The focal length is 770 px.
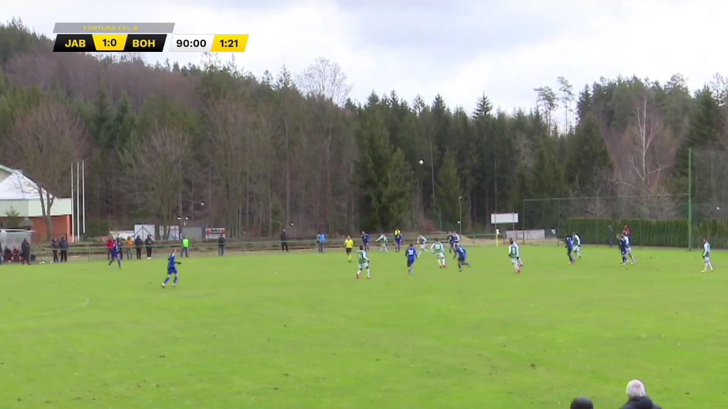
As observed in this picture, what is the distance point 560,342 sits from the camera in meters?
16.7

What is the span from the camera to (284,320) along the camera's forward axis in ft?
68.3

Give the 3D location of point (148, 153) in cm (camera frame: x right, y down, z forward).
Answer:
(-2240, -527, 7975)

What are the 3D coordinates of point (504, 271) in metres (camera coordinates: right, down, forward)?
(6.86, 3.29, 37.44)

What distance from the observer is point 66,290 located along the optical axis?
31319 mm

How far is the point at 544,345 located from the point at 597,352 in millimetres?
1243

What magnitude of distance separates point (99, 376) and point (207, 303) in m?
11.7

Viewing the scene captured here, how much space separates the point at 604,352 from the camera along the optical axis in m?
15.5

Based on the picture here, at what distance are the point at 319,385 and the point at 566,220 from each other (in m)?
63.5

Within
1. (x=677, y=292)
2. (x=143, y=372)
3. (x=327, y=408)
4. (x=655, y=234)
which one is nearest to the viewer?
(x=327, y=408)

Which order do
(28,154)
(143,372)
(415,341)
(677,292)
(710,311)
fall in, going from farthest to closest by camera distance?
1. (28,154)
2. (677,292)
3. (710,311)
4. (415,341)
5. (143,372)

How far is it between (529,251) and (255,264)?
70.0 feet

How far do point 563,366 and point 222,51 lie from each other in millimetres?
17149

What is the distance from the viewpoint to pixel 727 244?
56476 mm

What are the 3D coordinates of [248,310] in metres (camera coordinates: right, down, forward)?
(-3.49, 3.21, 23.24)

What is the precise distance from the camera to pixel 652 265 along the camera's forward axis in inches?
1633

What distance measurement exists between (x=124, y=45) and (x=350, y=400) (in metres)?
14.7

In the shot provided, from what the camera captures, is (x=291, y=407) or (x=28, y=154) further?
(x=28, y=154)

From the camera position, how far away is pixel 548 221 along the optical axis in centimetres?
7688

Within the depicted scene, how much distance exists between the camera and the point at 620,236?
144ft

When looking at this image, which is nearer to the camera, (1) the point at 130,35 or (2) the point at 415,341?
(2) the point at 415,341

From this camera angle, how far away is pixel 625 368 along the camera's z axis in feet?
45.7

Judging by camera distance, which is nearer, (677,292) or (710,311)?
(710,311)
